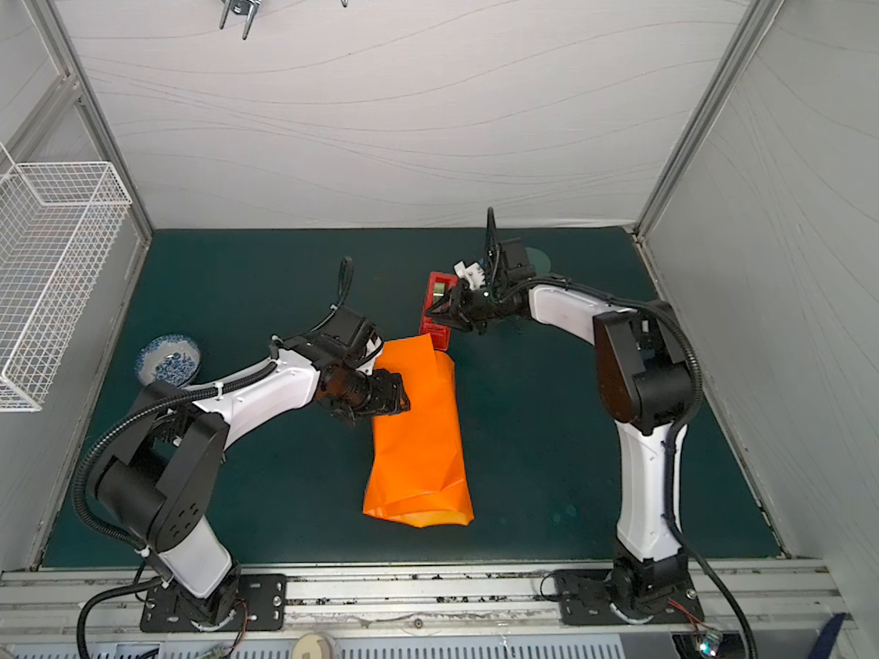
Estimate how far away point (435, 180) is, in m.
1.193
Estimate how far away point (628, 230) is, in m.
1.287
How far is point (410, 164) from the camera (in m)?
1.145
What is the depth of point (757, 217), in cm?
90.1
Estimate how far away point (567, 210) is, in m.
1.245
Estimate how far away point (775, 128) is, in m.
0.881
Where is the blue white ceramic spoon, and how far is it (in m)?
(165, 358), 0.995 m
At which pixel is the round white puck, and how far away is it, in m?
(311, 654), 0.621 m
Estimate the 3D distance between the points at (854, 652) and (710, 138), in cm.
86.4
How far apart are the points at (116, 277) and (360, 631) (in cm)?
88.4
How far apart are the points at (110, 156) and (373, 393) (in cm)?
74.7
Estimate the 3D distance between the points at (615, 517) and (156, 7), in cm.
114.2
